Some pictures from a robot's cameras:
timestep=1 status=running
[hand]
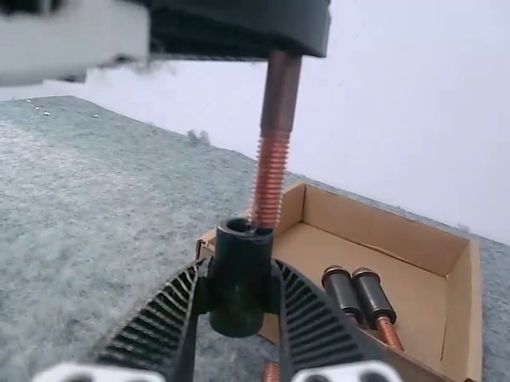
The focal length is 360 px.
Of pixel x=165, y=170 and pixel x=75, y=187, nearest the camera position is pixel x=75, y=187.
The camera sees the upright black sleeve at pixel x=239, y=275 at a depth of 4.5 inches.
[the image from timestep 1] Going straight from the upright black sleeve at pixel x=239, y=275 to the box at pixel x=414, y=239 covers 12.4 inches.
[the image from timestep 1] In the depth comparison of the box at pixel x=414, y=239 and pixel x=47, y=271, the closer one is pixel x=47, y=271.
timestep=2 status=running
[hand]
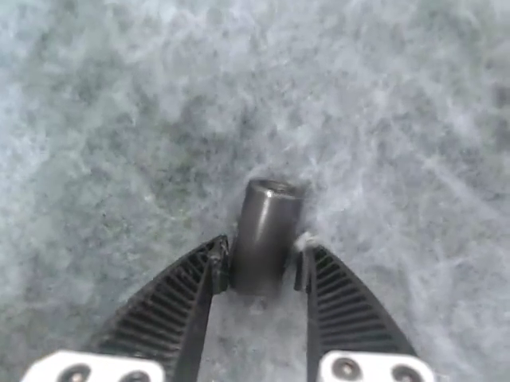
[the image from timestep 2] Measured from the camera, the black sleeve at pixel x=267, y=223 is 4.6 inches away.
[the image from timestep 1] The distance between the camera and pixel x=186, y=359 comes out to 3.5 inches.
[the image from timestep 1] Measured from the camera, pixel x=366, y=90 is 20.5 inches away.
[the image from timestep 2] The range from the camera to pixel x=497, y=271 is 5.0 inches.
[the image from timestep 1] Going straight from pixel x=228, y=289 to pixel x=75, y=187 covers 14.1 inches.
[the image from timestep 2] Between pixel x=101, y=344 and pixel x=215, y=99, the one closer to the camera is pixel x=101, y=344.
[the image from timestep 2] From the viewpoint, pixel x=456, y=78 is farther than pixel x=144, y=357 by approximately 1.4 inches.
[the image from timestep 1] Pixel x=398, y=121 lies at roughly 20.3 inches from the camera.
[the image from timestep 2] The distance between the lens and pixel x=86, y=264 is 5.1 inches.
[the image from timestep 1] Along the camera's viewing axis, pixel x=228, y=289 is 4.6 inches out.
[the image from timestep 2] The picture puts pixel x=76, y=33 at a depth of 4.5 inches.
